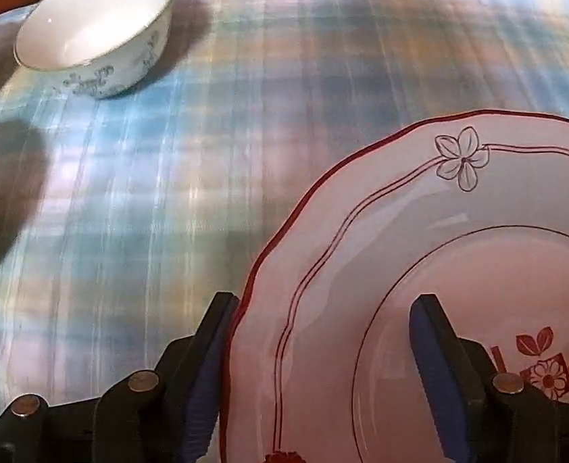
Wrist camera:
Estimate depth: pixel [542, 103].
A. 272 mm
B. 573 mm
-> A
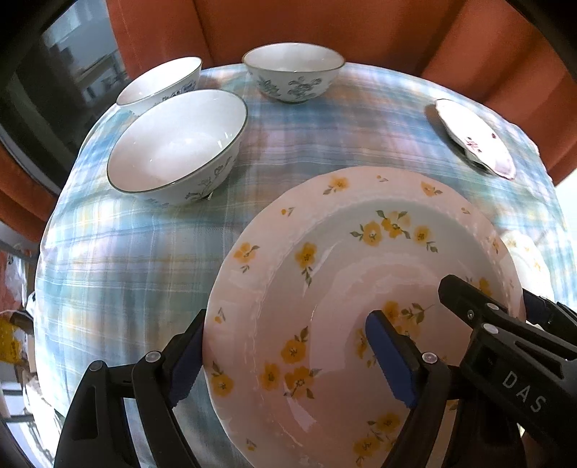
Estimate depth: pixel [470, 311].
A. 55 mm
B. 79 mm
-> B
